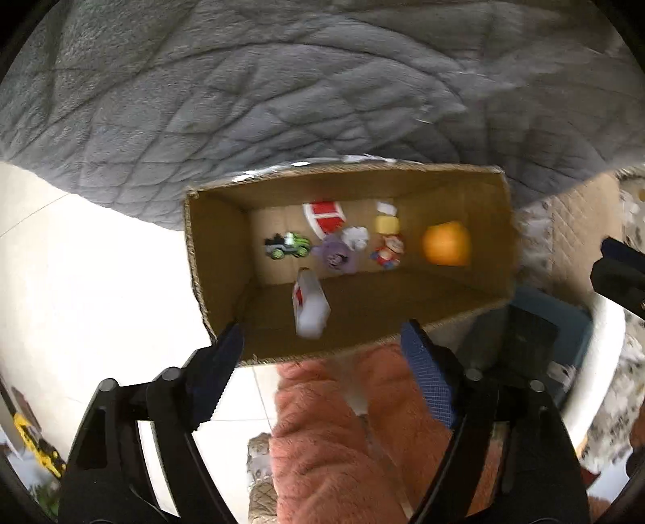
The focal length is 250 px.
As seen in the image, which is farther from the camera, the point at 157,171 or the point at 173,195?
the point at 173,195

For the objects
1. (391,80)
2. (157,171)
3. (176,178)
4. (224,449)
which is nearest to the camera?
(391,80)

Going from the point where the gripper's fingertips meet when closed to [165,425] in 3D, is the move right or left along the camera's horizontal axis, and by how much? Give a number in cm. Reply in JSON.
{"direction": "left", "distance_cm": 4.3}

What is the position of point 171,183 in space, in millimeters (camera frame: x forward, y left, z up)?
(223, 166, 85)

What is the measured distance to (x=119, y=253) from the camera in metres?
0.52

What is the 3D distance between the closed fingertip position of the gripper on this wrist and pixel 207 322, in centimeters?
14.1

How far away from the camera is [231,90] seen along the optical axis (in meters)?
0.10

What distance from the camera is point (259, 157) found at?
0.23m

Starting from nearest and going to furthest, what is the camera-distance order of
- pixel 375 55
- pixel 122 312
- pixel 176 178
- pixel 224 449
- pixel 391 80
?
pixel 375 55 < pixel 391 80 < pixel 176 178 < pixel 122 312 < pixel 224 449

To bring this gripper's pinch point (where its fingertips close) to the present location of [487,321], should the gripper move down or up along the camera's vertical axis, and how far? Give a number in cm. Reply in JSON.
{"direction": "down", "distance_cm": 11.9}

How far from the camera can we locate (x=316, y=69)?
0.10m

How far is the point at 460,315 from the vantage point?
0.27 metres

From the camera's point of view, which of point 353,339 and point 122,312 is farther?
point 122,312

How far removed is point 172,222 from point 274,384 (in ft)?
1.65

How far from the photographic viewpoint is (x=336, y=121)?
16.4 cm

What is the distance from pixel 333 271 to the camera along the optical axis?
1.998ft

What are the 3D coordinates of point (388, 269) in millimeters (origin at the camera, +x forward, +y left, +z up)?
(616, -161, -19)

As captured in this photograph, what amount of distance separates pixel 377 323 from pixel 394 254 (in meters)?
0.35

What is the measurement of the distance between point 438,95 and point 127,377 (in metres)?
0.95

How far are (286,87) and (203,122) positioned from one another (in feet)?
0.20

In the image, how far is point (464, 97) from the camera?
10.9cm

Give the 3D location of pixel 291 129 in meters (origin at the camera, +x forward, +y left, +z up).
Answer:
(0.178, 0.026, 0.106)

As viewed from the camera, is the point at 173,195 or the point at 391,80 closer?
the point at 391,80

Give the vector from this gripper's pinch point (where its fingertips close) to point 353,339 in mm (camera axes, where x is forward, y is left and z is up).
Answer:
(132, -32, -51)

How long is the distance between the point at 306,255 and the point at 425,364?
519 mm

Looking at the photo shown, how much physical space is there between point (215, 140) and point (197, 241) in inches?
3.88

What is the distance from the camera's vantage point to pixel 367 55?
86mm
